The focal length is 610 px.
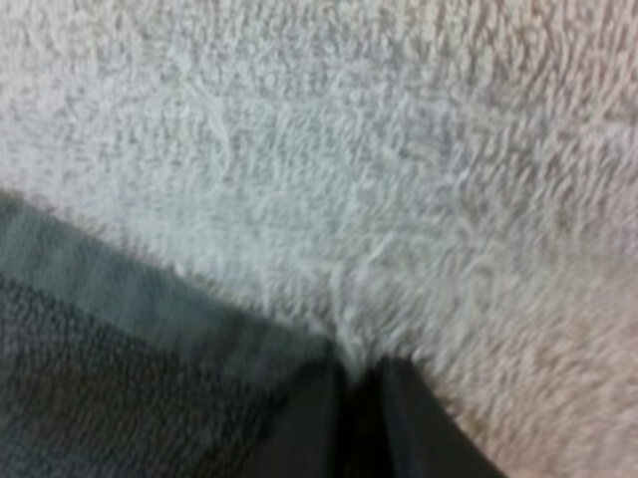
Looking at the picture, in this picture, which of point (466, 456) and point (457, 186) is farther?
point (457, 186)

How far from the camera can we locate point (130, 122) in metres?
0.103

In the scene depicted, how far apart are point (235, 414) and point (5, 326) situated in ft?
0.141

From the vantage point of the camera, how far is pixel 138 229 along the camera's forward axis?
107mm

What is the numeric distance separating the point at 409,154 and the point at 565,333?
0.040 m

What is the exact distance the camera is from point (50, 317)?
0.107 meters

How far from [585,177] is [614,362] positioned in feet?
0.104

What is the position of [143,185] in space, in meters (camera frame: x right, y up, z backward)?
(-0.032, 0.011, -0.105)

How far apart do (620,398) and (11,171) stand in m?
0.110

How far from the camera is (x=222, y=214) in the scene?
105 millimetres

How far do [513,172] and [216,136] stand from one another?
0.050 metres

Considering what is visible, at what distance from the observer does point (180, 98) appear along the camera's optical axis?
102 millimetres

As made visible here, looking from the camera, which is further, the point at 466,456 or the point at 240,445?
the point at 240,445

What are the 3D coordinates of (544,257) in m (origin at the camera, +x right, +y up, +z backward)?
(0.037, -0.002, -0.103)

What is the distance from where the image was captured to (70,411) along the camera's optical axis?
0.106 meters

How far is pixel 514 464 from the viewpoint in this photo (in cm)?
10.3

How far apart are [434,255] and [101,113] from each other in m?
0.061

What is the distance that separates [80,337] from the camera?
0.107 metres

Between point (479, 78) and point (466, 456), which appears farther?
point (479, 78)

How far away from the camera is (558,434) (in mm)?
103

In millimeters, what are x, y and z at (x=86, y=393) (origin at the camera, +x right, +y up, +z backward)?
(-42, -25, -106)
